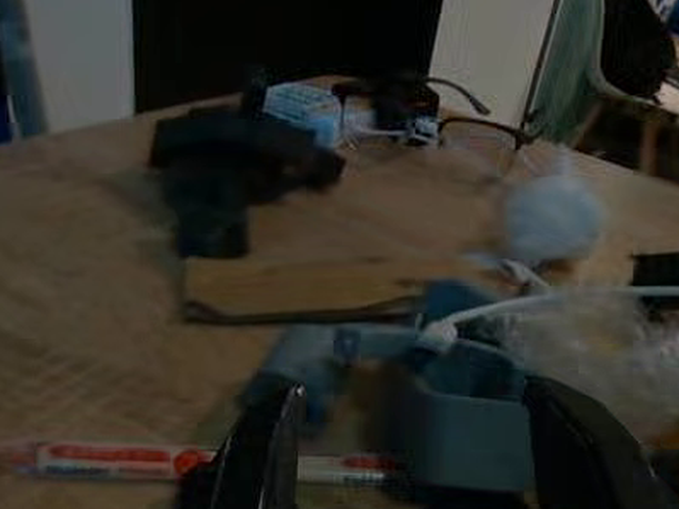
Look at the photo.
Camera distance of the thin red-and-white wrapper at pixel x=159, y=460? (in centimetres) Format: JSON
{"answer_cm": 21.0}
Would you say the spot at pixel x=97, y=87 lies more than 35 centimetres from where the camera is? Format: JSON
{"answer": true}
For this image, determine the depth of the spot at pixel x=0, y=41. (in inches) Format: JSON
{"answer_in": 27.8}
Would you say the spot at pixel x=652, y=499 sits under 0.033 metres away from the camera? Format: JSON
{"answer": false}
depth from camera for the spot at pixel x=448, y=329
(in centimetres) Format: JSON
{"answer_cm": 22.1}
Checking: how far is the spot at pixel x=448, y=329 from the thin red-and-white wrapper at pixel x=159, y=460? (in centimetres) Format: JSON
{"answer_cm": 9.8}
